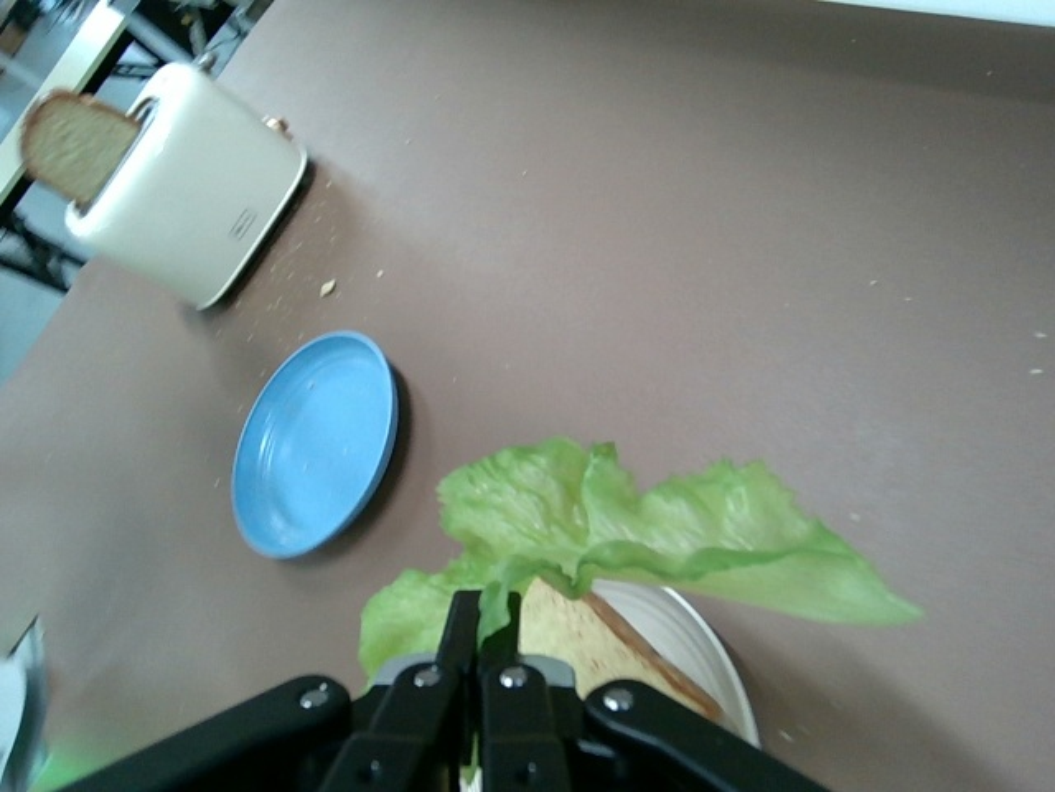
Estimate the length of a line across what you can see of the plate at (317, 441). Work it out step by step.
Physical size ≈ 19.7 cm
Edges: (261, 553), (369, 338)
Size in the image = √((369 − 261)² + (553 − 338)²) = 241 px
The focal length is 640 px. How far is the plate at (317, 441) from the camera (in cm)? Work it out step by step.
Distance from the camera = focal length × physical size / size in the image = 640 × 19.7 / 241 = 52.3 cm
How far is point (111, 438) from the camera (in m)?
0.79
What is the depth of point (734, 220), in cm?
41.7
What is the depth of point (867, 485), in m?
0.32
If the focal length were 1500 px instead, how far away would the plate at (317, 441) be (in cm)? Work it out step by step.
Distance from the camera = focal length × physical size / size in the image = 1500 × 19.7 / 241 = 122.6 cm
